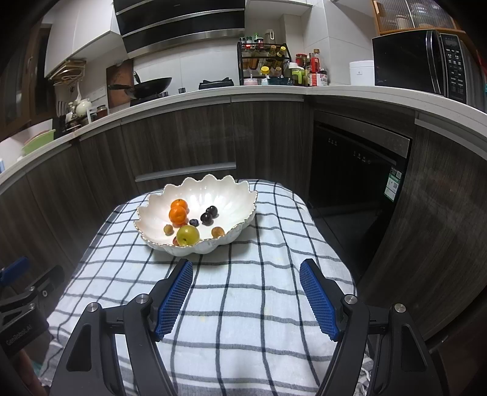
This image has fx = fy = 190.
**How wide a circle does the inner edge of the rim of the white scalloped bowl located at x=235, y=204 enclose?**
about 11 in

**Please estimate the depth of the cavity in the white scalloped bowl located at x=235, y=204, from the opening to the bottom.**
about 2 in

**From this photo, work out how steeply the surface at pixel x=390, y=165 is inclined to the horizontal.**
about 89 degrees

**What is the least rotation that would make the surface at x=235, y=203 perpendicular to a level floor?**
about 47 degrees

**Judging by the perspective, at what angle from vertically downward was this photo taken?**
about 61 degrees

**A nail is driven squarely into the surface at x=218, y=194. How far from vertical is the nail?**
about 51 degrees

